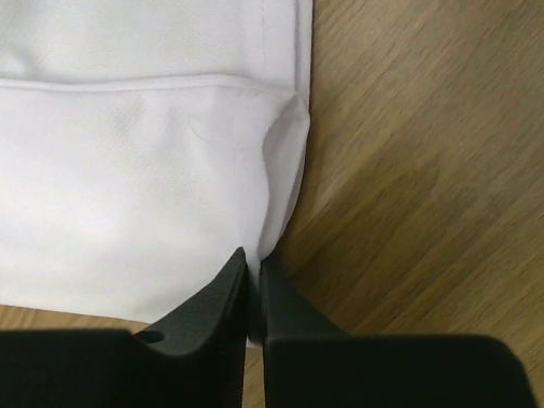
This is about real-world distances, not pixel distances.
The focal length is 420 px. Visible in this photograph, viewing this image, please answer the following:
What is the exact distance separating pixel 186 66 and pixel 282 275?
0.080 m

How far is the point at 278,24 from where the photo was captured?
0.440 feet

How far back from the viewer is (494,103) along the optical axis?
0.408 feet

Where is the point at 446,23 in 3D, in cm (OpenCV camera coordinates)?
(5.2, -5.4, 12.4)

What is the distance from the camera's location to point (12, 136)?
16.1 centimetres

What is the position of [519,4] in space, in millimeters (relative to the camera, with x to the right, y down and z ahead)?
(70, -57, 119)

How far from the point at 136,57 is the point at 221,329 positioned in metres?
0.110

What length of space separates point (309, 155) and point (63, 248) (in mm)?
102

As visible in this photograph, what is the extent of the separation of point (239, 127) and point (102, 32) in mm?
64

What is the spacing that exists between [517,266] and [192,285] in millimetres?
109

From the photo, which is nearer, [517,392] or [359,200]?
[517,392]

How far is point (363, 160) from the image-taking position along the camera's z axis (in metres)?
0.137

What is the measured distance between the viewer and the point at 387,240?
139 mm

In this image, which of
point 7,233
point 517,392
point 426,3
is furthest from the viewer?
point 7,233

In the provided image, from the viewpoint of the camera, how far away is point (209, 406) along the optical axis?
0.054 metres

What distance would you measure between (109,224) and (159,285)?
0.030 m

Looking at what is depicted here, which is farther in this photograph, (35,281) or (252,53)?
(35,281)

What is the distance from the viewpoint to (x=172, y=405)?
0.049 metres

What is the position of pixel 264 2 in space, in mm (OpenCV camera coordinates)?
(-2, -64, 135)

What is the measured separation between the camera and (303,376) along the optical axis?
3.2 cm

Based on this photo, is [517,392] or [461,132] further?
[461,132]

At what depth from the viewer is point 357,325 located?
0.147 meters

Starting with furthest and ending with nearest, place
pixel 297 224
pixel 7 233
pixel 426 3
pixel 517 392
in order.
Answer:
1. pixel 7 233
2. pixel 297 224
3. pixel 426 3
4. pixel 517 392
